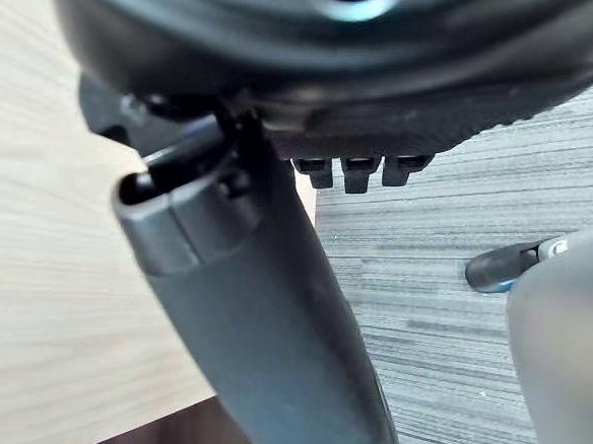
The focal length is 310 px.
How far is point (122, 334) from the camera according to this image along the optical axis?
1.003 ft

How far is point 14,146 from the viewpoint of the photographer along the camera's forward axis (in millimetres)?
235

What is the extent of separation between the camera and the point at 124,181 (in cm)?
5.5

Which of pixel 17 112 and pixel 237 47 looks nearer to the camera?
pixel 237 47

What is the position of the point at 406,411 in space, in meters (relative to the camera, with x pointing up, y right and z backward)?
(-0.350, 0.204, -0.553)

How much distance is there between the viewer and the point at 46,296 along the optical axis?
25.2cm

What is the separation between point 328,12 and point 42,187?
291 mm

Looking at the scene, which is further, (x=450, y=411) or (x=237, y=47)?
(x=450, y=411)

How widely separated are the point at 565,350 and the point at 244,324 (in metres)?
0.17

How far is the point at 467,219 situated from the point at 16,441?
643 mm

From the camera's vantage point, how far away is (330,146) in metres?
0.07

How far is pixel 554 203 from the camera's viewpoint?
495 mm

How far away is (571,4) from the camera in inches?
1.54

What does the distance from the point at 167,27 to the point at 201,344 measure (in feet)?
0.16

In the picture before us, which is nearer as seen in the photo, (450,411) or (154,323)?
(154,323)

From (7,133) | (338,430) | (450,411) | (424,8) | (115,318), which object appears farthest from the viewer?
(450,411)

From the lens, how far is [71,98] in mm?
268

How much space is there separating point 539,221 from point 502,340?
8.29 inches

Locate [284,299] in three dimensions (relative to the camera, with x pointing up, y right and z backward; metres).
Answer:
(-0.013, -0.002, -0.053)

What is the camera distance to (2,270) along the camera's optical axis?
22.8 centimetres

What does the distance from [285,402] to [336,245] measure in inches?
24.63

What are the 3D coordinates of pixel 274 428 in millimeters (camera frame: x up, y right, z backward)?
(-43, -4, -63)

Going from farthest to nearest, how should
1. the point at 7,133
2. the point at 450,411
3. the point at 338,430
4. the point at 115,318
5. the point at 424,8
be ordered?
the point at 450,411, the point at 115,318, the point at 7,133, the point at 338,430, the point at 424,8
